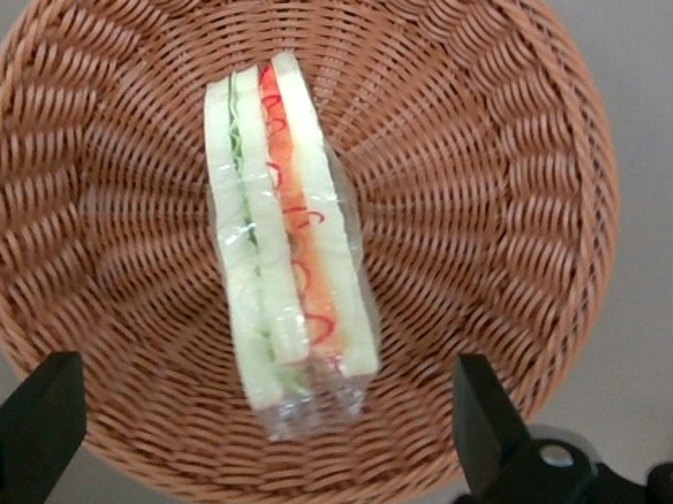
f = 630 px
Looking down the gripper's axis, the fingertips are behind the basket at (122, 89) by 6.4 inches.
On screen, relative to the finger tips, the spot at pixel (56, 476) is lower.
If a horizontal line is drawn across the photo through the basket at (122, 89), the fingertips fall below it.
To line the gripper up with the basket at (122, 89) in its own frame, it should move 3.4 inches to the left and 2.5 inches up.
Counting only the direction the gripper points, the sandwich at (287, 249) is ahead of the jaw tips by 2.9 inches.
